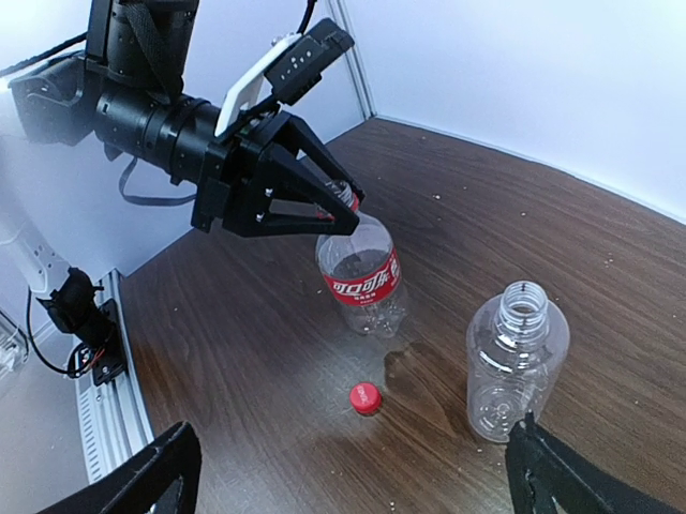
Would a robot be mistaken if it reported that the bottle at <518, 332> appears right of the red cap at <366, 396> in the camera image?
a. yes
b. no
b.
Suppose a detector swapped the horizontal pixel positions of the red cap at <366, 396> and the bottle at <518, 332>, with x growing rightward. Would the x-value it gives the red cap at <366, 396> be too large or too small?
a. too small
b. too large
b.
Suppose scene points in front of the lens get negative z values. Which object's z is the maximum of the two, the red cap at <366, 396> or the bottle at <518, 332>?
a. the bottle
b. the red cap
a.
